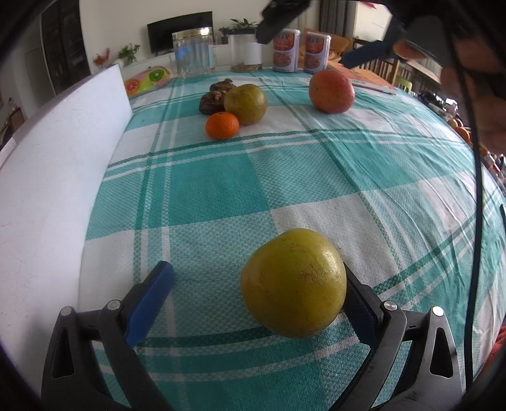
The small mandarin at (222,125) is roughly 3.6 centimetres across.
The yellow-green citrus at (294,283) and the green pear at (246,103) differ in depth, and the closer of them is the yellow-green citrus.
Depth-wise, of the teal-and-white checked tablecloth at (221,190) and the small mandarin at (222,125), the nearer is the teal-and-white checked tablecloth.
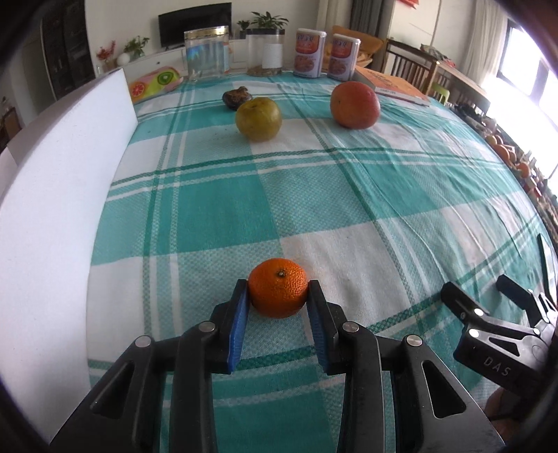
The small orange mandarin at (278,287) is roughly 3.1 centimetres across.
The small orange mandarin at (278,287) and the yellow-green fruit at (259,118) differ in depth, and the closer of them is the small orange mandarin.
Depth-wise, of the teal checked tablecloth at (348,208) and the fruit-print pouch at (155,79), the nearer is the teal checked tablecloth.
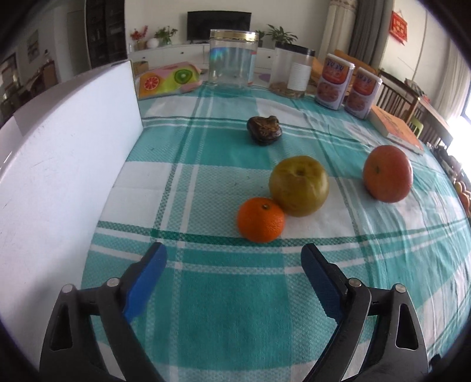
The small tangerine at (261,219) is roughly 3.5 centimetres across.
The big red-orange fruit at (387,173) and the fruit-print packet at (167,79) differ in depth, and the closer of them is the big red-orange fruit.
Depth-wise, of the yellow-green pear at (299,185) and the dark wrinkled fruit at (264,130), the nearer is the yellow-green pear.
